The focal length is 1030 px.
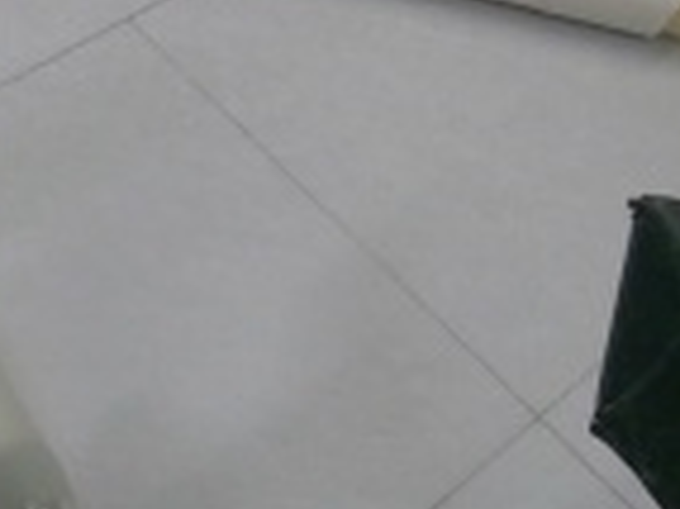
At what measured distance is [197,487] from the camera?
0.424ft

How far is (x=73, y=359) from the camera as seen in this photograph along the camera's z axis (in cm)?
13.5

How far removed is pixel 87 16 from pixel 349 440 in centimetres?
8.5

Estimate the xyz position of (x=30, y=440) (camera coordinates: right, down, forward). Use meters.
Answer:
(-0.039, 0.023, 0.124)

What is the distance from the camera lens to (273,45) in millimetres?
176

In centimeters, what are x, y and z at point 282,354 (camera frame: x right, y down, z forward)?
(-0.8, 1.4, 14.3)

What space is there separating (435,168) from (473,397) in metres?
0.039

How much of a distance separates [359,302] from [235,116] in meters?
0.038

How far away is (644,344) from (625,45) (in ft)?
0.326

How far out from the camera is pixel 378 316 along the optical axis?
150 mm

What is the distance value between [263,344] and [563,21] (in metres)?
0.087

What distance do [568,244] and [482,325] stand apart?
0.021 metres

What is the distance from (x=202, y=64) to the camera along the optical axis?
170 millimetres

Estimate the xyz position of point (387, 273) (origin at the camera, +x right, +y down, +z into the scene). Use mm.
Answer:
(6, 3, 154)

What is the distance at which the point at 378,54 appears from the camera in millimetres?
179

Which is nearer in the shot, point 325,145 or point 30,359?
point 30,359

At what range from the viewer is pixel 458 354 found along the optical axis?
0.149m

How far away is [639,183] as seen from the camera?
172mm

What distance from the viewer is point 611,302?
159mm
